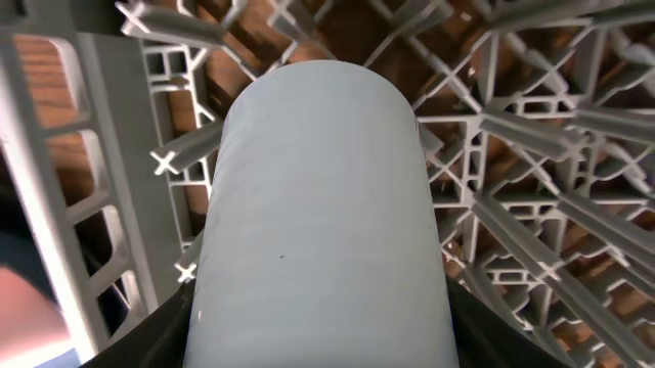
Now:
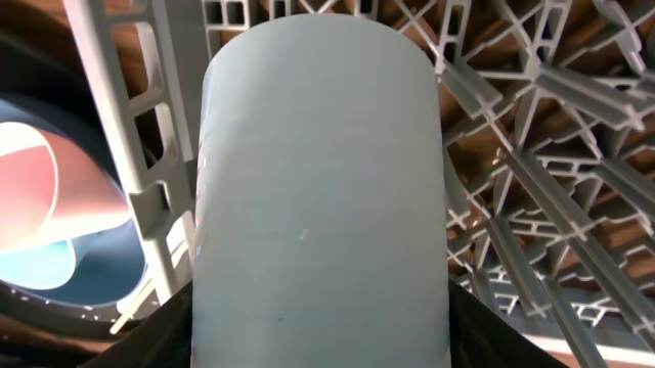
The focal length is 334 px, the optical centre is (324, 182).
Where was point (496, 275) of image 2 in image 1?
hidden
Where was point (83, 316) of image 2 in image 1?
out of view
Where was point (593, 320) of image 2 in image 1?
out of view
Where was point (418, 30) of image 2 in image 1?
hidden
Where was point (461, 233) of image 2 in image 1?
hidden
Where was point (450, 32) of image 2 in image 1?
hidden
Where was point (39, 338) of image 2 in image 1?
out of view
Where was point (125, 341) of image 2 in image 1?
on the gripper
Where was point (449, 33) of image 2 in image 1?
hidden
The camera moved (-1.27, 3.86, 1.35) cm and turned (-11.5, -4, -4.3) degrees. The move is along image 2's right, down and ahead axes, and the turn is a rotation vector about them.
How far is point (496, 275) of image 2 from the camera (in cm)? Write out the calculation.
In image 1: hidden, so can't triangulate
Depth by eye: about 25.9 cm
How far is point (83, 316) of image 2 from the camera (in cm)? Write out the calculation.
In image 1: out of view, so can't triangulate
Depth by eye: about 39.3 cm
